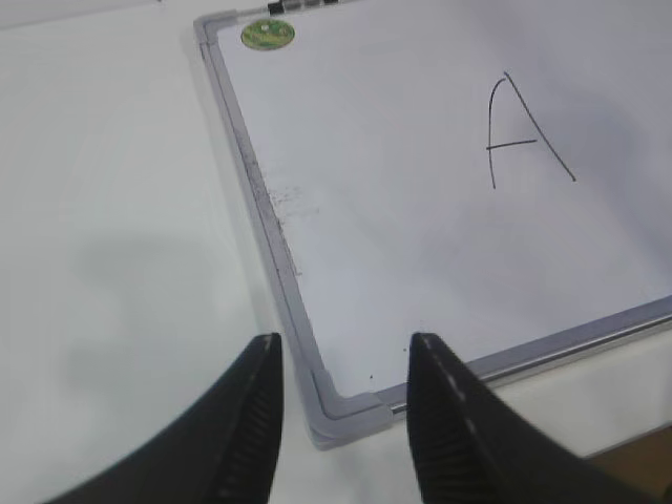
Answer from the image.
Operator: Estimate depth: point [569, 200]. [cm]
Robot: 40.8
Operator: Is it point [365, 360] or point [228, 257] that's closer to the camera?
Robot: point [365, 360]
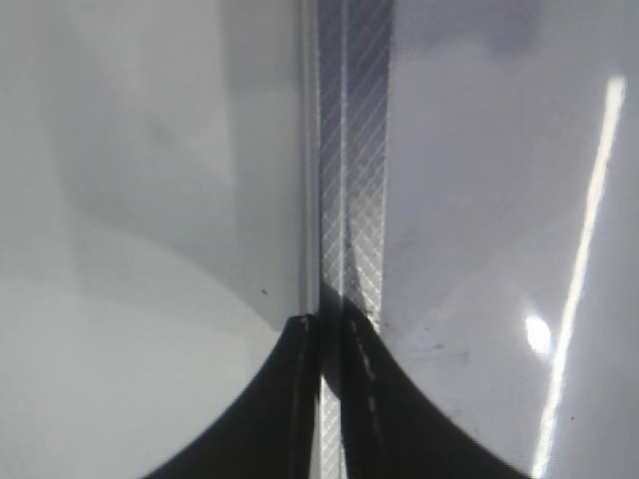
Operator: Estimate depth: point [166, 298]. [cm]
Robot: 12.6
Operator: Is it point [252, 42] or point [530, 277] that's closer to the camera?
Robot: point [252, 42]
